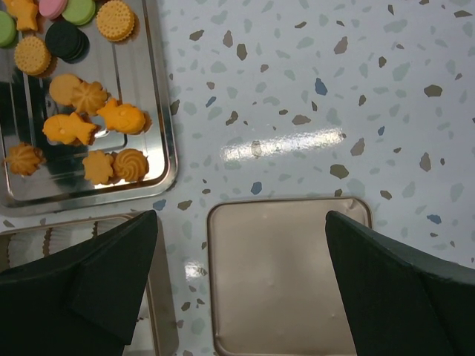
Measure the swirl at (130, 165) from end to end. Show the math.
True size ≈ 3.9 cm
Opposite edges: (113, 165), (147, 165)
Size in pixels = 147 − 113 = 34 px
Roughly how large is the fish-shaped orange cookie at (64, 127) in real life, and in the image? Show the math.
True size ≈ 6.2 cm
Opposite edges: (43, 127), (95, 129)
Size in pixels = √((95 − 43)² + (129 − 127)²) = 52 px
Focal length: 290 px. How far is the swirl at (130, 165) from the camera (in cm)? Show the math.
Depth = focal length × true size / size in pixels = 290 × 3.9 / 34 = 33.3 cm
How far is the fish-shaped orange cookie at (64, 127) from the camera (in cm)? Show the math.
Depth = focal length × true size / size in pixels = 290 × 6.2 / 52 = 34.6 cm
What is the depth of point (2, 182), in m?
0.380
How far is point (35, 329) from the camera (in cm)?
6.3
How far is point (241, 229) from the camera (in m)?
0.343
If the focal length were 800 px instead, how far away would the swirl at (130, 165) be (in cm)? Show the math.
Depth = focal length × true size / size in pixels = 800 × 3.9 / 34 = 91.8 cm
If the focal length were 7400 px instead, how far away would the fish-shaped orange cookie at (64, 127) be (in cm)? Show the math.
Depth = focal length × true size / size in pixels = 7400 × 6.2 / 52 = 882.3 cm
